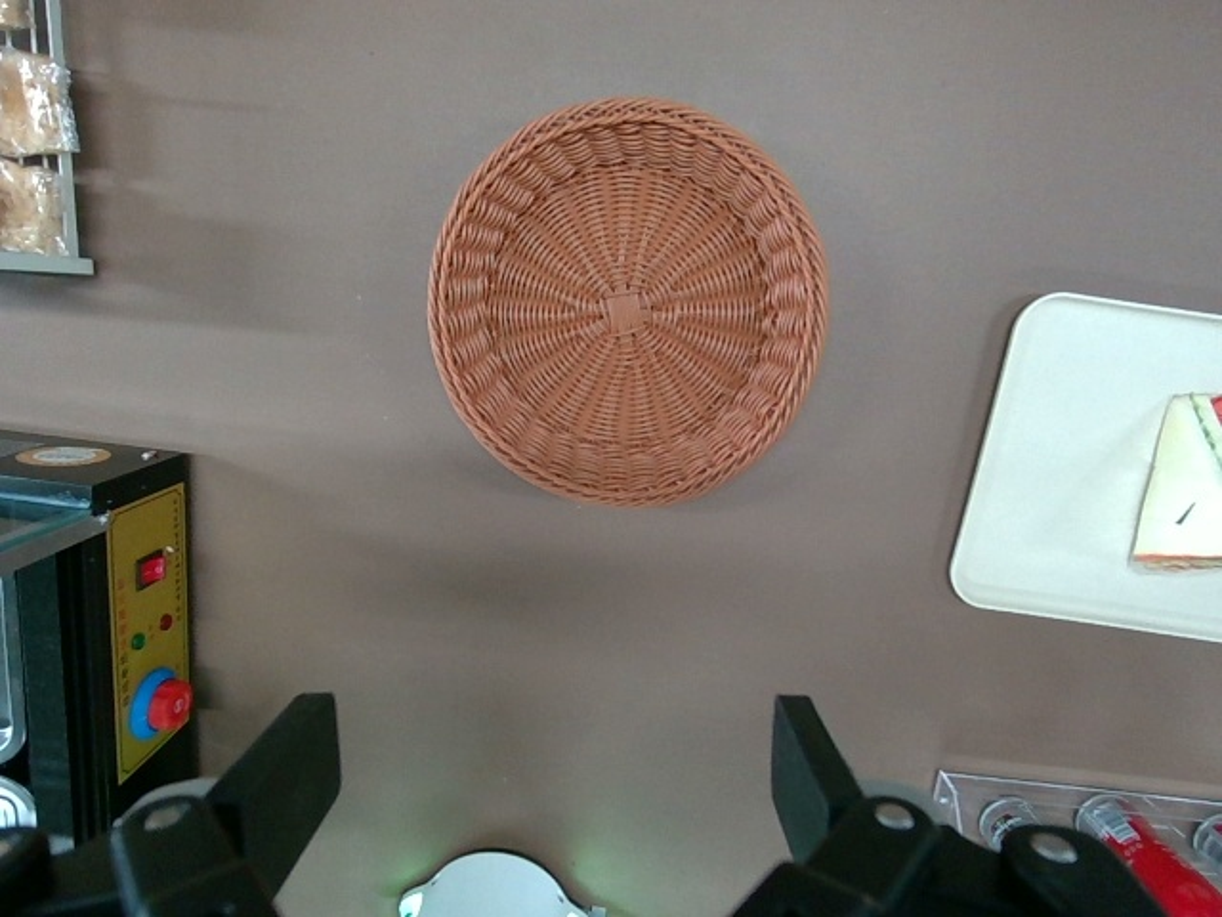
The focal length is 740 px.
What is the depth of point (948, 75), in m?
0.549
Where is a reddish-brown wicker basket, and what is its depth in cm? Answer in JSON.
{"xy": [631, 285], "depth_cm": 58.2}
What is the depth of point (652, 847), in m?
0.714
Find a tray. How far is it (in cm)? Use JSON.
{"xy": [1093, 371], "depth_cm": 59.2}
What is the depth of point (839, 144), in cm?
56.3
